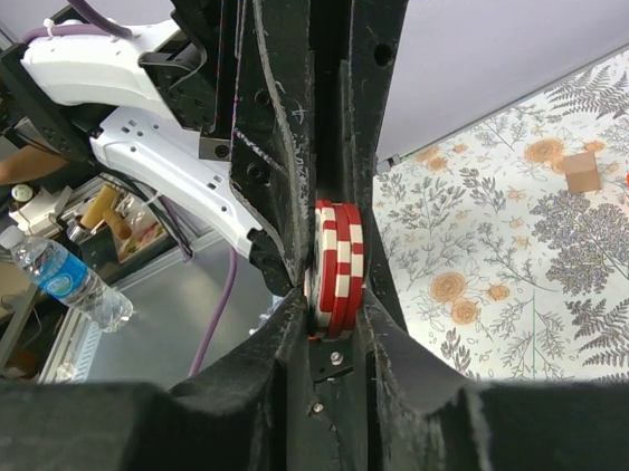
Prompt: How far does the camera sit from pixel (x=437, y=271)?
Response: It's roughly 536 mm from the lens.

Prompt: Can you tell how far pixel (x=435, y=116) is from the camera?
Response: It's about 780 mm away.

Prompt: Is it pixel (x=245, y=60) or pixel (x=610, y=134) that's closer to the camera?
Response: The closer one is pixel (x=245, y=60).

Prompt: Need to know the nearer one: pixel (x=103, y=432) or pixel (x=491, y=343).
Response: Pixel (x=103, y=432), by the look of it.

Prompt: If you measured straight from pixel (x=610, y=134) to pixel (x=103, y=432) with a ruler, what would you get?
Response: Close to 637 mm.

